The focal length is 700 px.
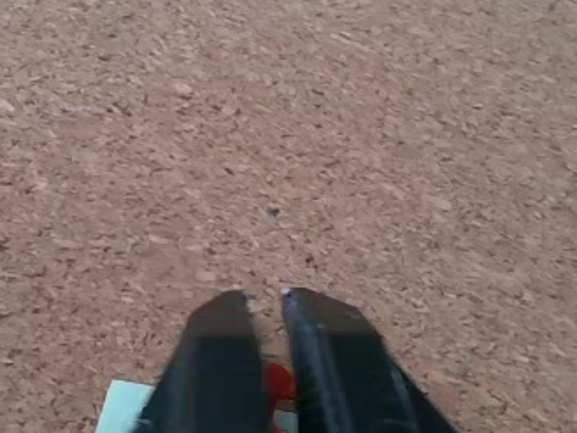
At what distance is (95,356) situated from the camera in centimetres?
10.2

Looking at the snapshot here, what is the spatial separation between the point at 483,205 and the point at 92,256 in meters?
0.071

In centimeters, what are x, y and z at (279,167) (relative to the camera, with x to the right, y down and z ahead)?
(-0.2, -0.9, 13.1)

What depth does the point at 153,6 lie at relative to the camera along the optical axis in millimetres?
157

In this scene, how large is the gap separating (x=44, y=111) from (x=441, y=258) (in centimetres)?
8.0

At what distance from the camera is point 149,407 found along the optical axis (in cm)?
7.2

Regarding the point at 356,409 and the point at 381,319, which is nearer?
the point at 356,409

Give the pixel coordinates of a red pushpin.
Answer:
[277, 388]

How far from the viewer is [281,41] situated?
0.507ft

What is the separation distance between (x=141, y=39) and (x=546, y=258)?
0.092 metres

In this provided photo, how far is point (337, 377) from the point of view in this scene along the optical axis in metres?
0.074

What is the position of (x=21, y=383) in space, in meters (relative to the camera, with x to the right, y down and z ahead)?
(-0.039, 0.025, 0.097)

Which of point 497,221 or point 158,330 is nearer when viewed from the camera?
point 158,330

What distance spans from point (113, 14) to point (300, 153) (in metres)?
0.057

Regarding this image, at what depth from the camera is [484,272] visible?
0.122 meters

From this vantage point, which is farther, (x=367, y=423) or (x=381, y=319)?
(x=381, y=319)

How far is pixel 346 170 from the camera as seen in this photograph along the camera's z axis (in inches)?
5.22

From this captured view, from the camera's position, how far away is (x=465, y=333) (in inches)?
4.47
